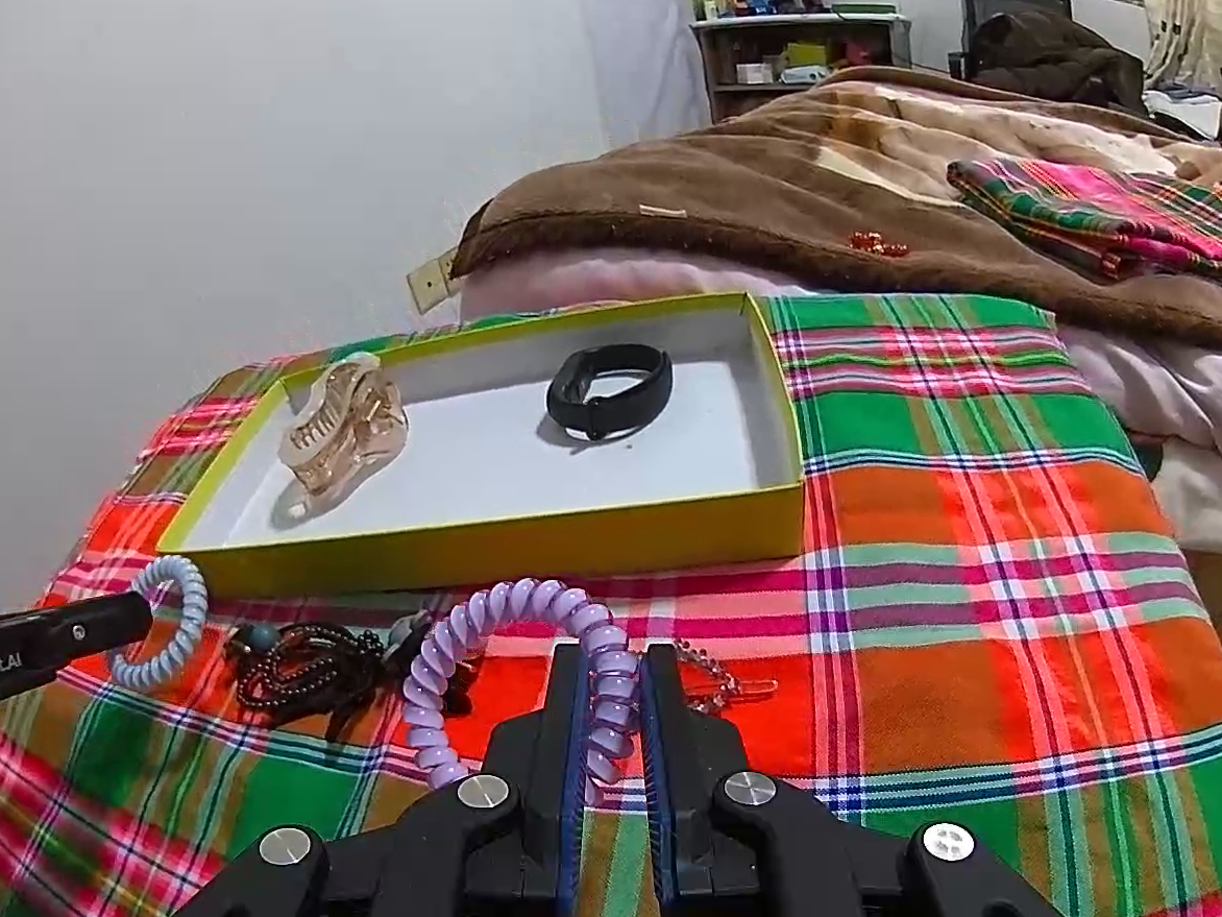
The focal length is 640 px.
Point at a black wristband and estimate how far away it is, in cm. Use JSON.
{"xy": [632, 409], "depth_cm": 28.0}
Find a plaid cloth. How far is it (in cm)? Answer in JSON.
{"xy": [985, 640], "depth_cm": 17.2}
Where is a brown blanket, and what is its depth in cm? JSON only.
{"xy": [771, 187], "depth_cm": 52.8}
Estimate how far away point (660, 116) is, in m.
1.785
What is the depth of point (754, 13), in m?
1.743
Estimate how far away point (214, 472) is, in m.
0.290
